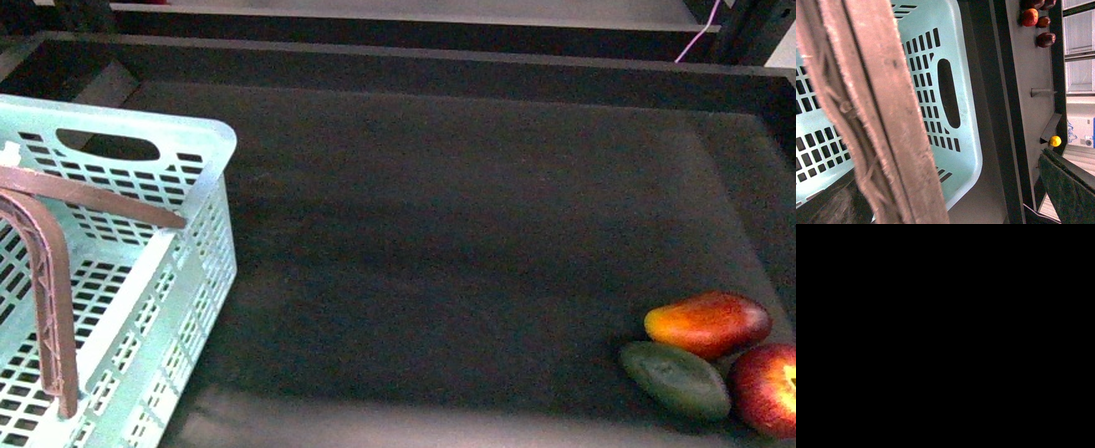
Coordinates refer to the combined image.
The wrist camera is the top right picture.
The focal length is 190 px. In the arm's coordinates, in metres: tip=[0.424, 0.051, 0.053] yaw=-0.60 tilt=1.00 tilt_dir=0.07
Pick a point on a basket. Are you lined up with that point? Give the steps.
Basket: pixel (950, 56)
Going straight down, the gripper lands at: (802, 126)
Error right in the picture ≈ 0.119 m
Error up in the picture ≈ 0.104 m
Picture right, in the arm's axes = (cos(yaw), sin(yaw)) = (cos(-0.60), sin(-0.60)) = (0.825, -0.565)
Picture up, in the arm's axes = (-sin(yaw), cos(yaw)) = (0.565, 0.825)
Move = error right × picture right + error up × picture up = 0.119 × (0.825, -0.565) + 0.104 × (0.565, 0.825) = (0.157, 0.019) m
Goal = tip + move = (0.424, 0.051) + (0.157, 0.019) = (0.581, 0.070) m
Length of the move = √(0.157² + 0.019²) = 0.158 m
Lined up (within 0.02 m)? 0.158 ≥ 0.02, so no
